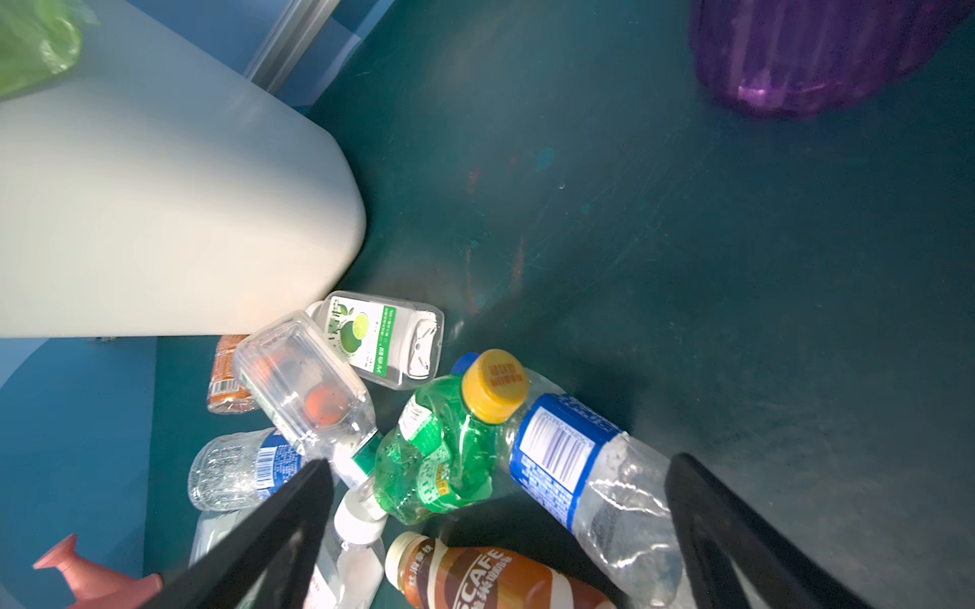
If the picture were mirrored top-to-bottom, would the ribbed blue-purple vase then sit nearer the top edge than the green bottle at (434, 458)? No
After rotating the frame by 180°, which direction from the ribbed blue-purple vase, left or right, would you look to find the green bottle at (434, 458)? Right
If the camera had to dodge the ribbed blue-purple vase, which way should it dodge, left or right? Left
